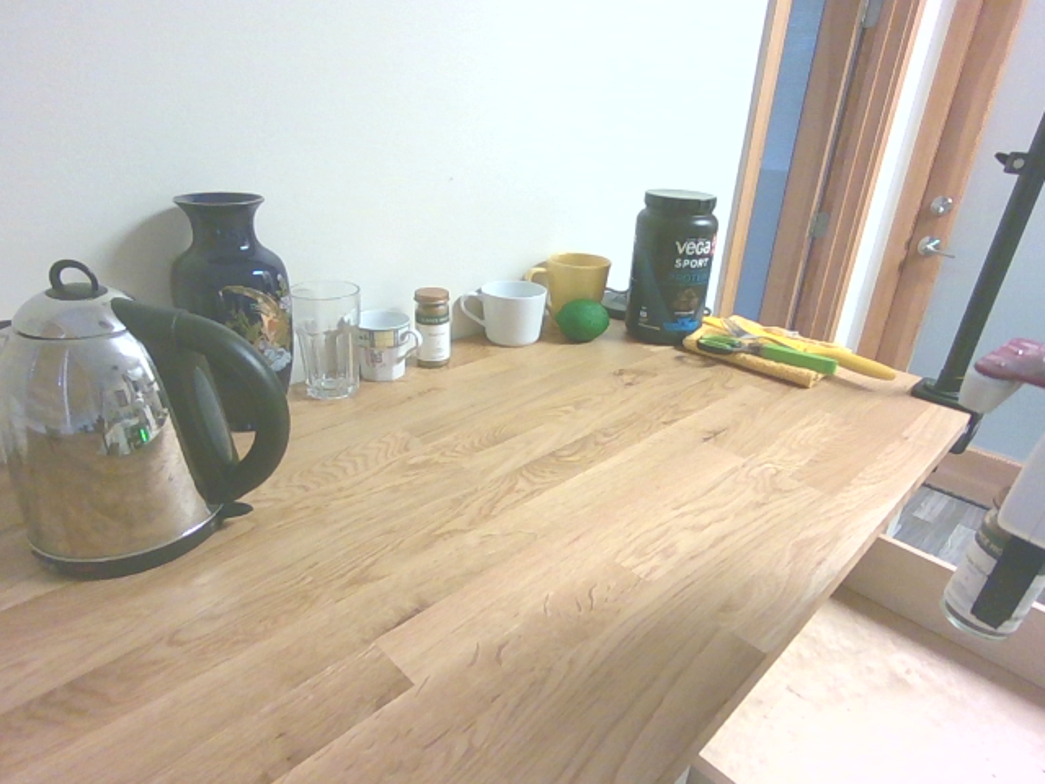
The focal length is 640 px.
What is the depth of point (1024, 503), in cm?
34.9
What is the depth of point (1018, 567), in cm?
41.5
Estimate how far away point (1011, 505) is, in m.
0.35
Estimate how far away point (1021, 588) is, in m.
0.42
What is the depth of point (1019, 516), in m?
0.35
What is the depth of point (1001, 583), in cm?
42.7
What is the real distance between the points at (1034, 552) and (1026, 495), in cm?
8.8
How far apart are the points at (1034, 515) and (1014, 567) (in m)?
0.10
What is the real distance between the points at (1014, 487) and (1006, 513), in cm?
1.7
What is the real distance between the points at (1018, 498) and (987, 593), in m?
0.12
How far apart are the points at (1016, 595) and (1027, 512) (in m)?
0.11
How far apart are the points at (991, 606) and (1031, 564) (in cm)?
4.7
